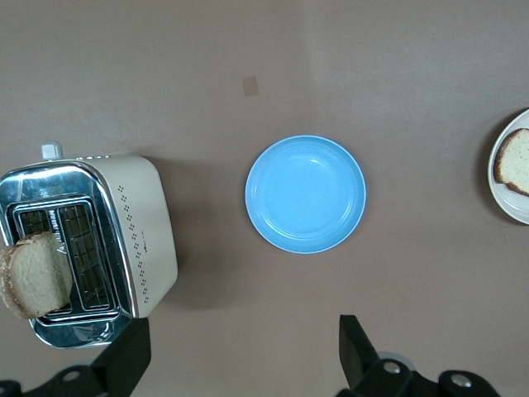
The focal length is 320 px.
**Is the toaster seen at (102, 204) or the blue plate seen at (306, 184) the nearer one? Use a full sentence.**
When the toaster seen at (102, 204) and the blue plate seen at (306, 184) are compared by distance to the camera, the closer is the toaster.

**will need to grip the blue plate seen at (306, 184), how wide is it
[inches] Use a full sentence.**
From the image, the width of the blue plate seen at (306, 184) is estimated at 7.8 in.

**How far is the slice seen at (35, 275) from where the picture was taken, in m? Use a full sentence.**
The estimated depth of the slice seen at (35, 275) from the camera is 0.390 m.

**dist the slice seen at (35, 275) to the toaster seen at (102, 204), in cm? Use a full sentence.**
The vector from the slice seen at (35, 275) to the toaster seen at (102, 204) has a length of 11.9 cm.

